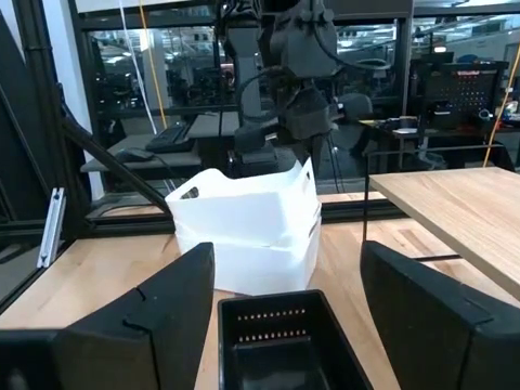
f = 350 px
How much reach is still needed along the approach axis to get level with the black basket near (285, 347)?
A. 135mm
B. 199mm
B.
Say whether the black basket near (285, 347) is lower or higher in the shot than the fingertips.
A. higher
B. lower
B.
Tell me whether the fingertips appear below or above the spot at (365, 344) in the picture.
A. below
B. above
B.
